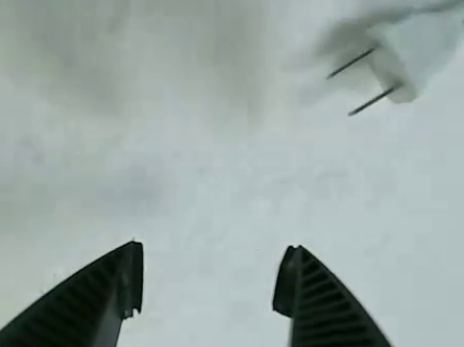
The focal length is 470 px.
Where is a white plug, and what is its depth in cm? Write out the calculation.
Pixel: (412, 48)
Edge pixels: (407, 17), (428, 83)
Size in pixels = √((428 − 407)² + (83 − 17)²) = 69 px
True size ≈ 2.2 cm
Distance = focal length × true size ÷ size in pixels = 470 × 2.2 ÷ 69 = 15.0 cm
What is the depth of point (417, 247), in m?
0.18
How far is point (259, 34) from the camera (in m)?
0.14
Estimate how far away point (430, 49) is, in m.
0.14
